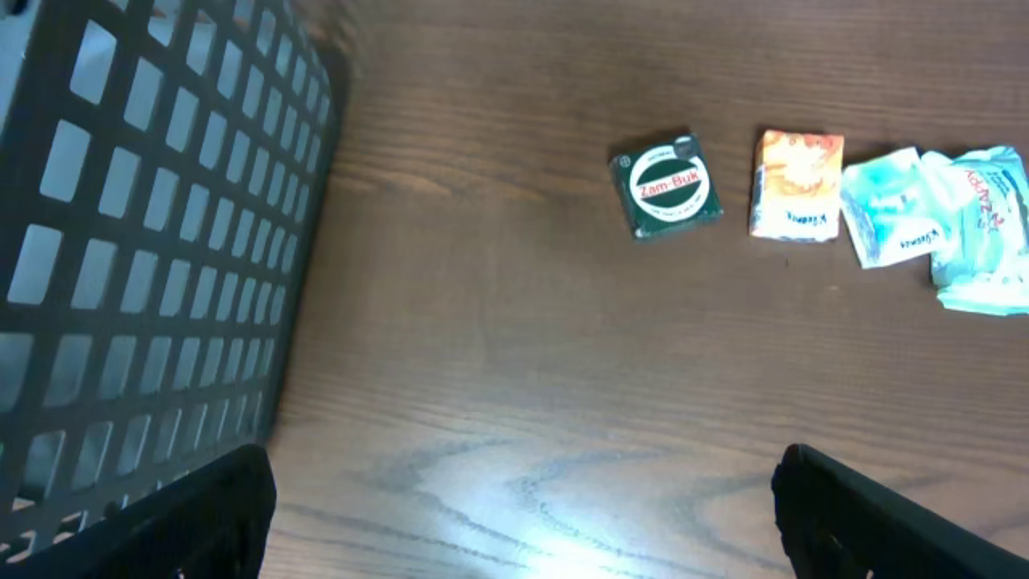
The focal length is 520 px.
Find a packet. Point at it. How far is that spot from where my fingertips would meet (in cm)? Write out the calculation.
Where the fingertips would meet: at (513, 475), depth: about 9.5 cm
Packet: at (894, 208), depth: about 35.1 cm
Ahead = object depth - fingertip depth = 35.1 - 9.5 = 25.6 cm
Right of the fingertips: about 25.6 cm
Down from the fingertips: about -9.0 cm
Distance = sqrt(ahead^2 + right^2 + down^2) = sqrt(25.6^2 + 25.6^2 + (-9.0)^2) = 37.3 cm
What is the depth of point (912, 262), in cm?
37.8
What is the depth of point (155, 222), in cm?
21.6
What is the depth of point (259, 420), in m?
0.361
